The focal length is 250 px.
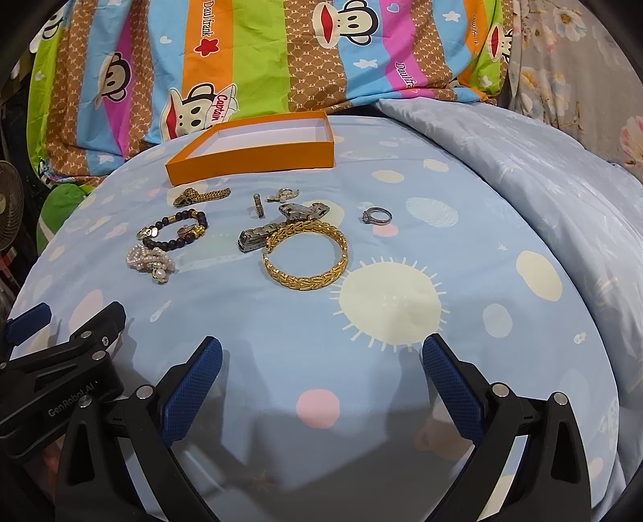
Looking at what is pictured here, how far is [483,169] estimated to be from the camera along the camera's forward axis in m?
0.25

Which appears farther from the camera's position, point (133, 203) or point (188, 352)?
point (133, 203)

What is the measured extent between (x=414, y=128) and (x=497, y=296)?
15.34 inches

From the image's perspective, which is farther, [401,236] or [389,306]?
[401,236]

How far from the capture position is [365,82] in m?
0.50

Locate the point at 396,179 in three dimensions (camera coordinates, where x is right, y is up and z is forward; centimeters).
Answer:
(7.8, 9.6, 24.4)

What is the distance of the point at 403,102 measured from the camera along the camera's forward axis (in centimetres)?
45.2

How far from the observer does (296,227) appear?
7.30 inches

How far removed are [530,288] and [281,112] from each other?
55.9 centimetres

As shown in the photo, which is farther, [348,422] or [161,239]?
[161,239]

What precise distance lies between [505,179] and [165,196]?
1.316 ft

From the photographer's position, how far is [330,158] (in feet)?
0.84

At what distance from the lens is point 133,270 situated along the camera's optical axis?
16.4 cm

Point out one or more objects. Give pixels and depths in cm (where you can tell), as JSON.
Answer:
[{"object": "folded pale blue blanket", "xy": [543, 169]}, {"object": "gold bangle", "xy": [306, 257]}, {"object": "silver watch", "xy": [258, 237], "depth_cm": 17.3}, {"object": "silver ring", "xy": [377, 217]}, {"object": "empty orange box", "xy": [257, 163], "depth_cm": 25.6}]

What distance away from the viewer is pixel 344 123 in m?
0.41

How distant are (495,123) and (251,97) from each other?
1.967ft

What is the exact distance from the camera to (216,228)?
194 mm

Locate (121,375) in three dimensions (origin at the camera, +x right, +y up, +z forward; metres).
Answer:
(-0.122, -0.064, 0.103)
